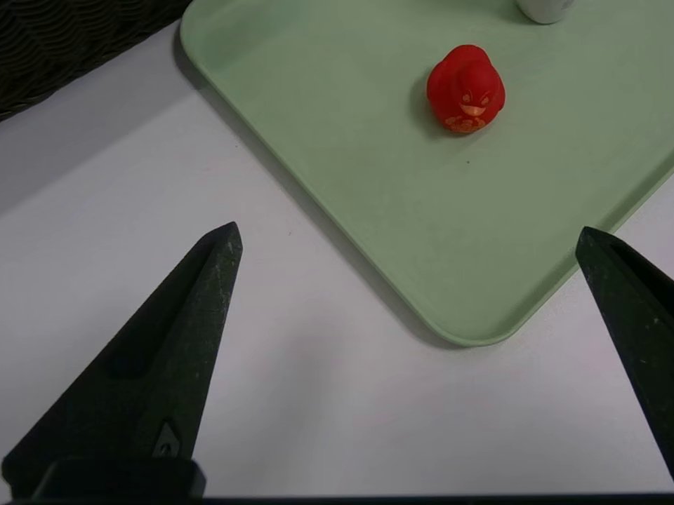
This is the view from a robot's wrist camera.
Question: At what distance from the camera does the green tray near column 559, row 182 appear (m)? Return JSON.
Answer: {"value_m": 0.26}

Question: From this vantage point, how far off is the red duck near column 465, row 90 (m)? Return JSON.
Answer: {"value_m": 0.24}

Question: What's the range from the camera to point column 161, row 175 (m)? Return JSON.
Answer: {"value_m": 0.26}

